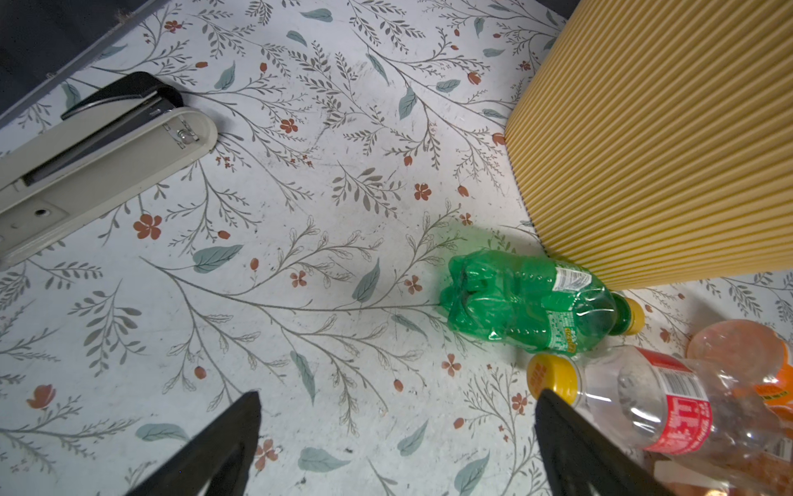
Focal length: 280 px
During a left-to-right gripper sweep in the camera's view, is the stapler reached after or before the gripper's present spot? before
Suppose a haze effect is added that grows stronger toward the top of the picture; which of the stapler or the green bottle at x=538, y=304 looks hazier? the stapler
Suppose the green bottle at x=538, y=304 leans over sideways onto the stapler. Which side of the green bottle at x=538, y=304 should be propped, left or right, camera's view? left
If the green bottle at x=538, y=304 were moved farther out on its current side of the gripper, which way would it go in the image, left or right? right
